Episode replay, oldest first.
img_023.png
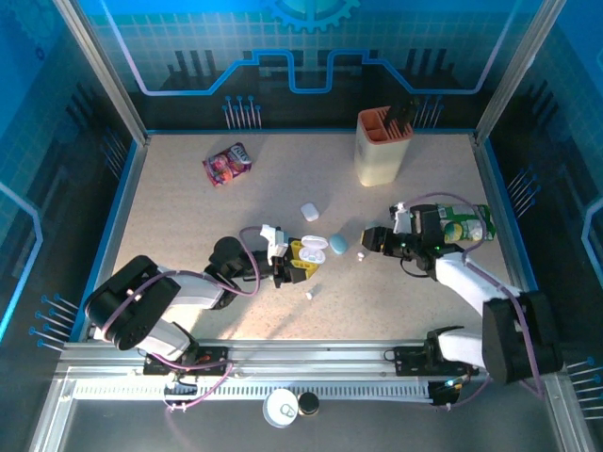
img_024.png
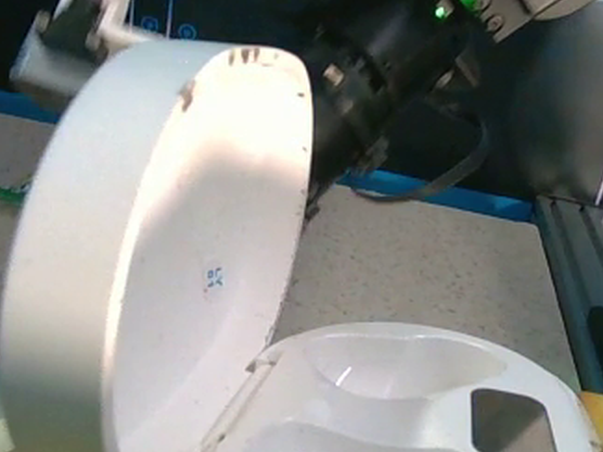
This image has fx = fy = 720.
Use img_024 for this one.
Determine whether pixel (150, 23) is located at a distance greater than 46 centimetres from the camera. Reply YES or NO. YES
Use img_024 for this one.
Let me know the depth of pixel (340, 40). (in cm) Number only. 28.1
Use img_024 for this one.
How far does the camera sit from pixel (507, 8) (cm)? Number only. 26.6
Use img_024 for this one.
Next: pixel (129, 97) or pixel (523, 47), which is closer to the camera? pixel (129, 97)
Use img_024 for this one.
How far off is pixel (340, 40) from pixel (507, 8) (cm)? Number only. 6.6
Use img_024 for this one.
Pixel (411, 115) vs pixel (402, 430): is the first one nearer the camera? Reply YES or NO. NO
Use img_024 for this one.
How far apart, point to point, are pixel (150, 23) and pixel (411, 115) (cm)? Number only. 26.3
